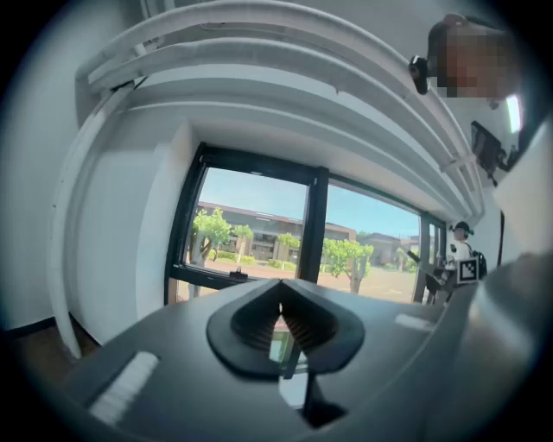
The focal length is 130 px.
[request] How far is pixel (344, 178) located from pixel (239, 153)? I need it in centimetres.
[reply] They're about 79.8 centimetres apart.
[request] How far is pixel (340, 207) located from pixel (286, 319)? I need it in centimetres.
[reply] They're about 100.9 centimetres apart.
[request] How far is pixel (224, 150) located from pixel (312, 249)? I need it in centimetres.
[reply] They're about 87.2 centimetres apart.
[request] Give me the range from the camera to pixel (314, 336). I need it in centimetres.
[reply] It's roughly 6.8 centimetres from the lens.
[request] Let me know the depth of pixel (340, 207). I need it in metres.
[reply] 0.962 metres or so.
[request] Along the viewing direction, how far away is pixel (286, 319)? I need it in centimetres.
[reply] 9.6 centimetres.
